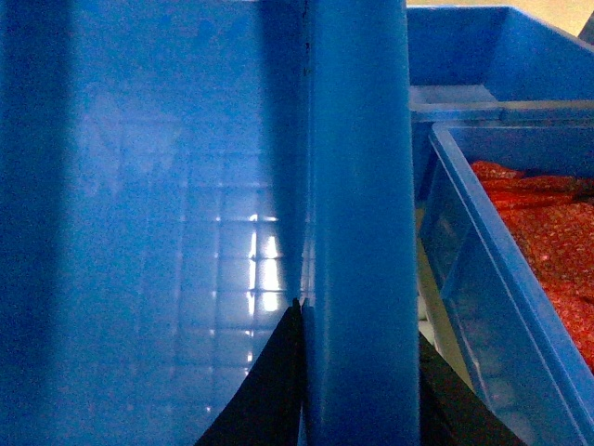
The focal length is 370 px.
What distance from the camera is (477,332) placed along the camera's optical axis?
1.132 ft

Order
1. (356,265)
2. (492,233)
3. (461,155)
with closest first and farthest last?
1. (356,265)
2. (492,233)
3. (461,155)

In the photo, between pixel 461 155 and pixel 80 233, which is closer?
pixel 80 233

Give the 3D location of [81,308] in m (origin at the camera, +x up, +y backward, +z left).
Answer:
(-0.043, -0.207, 0.124)

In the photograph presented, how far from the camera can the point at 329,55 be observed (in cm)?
6.9

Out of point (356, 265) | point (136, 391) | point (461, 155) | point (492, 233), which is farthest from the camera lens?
point (461, 155)

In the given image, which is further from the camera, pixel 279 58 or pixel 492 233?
pixel 492 233

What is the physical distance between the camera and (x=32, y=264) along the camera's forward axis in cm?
21.6

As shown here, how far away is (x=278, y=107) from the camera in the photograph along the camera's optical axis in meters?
0.236

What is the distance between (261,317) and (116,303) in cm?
8.1

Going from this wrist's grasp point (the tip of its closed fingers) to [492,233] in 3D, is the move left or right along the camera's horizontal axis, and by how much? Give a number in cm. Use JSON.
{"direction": "right", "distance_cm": 14.3}

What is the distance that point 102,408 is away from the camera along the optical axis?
19.4 centimetres

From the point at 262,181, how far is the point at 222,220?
0.034 m

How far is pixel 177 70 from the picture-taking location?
23.1 centimetres

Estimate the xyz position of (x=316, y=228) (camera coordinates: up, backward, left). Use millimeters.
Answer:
(0, -67, -2)

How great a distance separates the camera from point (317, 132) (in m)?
0.068

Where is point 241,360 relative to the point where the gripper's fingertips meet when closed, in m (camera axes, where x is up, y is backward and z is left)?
(-0.049, -0.103, 0.043)

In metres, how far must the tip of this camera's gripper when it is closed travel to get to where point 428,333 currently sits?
0.353

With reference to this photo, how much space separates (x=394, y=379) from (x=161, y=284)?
17.4cm

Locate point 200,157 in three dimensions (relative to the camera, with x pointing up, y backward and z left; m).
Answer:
(0.043, -0.220, 0.061)

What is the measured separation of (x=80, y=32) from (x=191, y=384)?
225 millimetres

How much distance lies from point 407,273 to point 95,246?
0.205 m

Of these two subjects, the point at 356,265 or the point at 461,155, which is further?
the point at 461,155

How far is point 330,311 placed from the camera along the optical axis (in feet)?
0.207

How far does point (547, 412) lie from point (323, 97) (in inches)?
10.40

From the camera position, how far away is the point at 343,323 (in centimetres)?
6.3

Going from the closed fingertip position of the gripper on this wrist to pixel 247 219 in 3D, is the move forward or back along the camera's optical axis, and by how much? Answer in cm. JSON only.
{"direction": "forward", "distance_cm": 12.0}
